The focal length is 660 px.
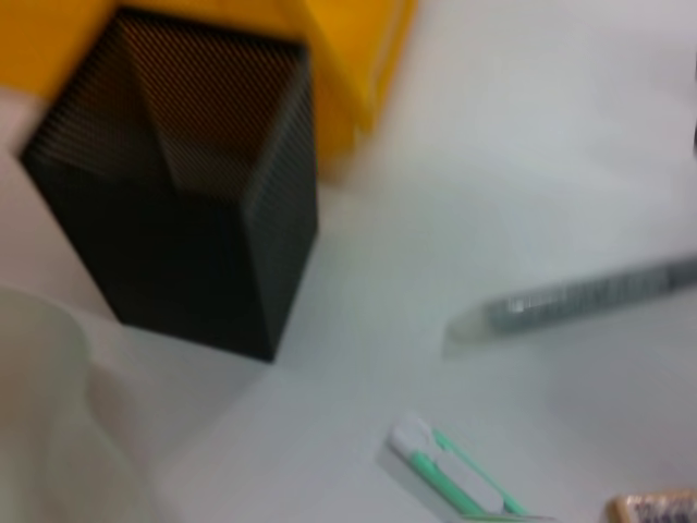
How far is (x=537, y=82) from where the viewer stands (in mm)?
362

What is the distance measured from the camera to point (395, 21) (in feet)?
1.045

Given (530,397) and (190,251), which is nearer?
(190,251)

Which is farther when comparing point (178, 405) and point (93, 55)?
point (178, 405)

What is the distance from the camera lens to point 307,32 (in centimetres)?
24.5

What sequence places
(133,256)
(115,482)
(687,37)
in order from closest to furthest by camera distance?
(115,482) < (133,256) < (687,37)

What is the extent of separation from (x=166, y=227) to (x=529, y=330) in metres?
0.164

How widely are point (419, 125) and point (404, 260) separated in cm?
8.3

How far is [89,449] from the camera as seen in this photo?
0.688 feet

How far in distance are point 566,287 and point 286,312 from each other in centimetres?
12.0

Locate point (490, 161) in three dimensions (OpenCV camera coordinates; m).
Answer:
(0.075, -0.051, 0.334)

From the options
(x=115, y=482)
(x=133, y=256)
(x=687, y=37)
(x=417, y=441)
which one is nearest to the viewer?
(x=115, y=482)

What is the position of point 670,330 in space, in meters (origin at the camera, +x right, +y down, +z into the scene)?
(0.142, 0.029, 0.289)

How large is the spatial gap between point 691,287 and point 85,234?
25.3cm

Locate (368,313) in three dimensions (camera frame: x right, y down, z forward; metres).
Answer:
(0.012, 0.022, 0.291)

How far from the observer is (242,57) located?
229 mm

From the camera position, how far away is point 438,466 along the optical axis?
0.249 m

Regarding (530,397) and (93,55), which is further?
(530,397)

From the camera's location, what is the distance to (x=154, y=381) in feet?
0.900

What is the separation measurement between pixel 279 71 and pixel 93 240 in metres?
0.086

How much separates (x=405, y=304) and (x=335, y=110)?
3.52 inches

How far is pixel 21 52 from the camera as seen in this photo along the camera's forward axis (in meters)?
0.320

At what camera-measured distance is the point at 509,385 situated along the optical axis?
0.275 m
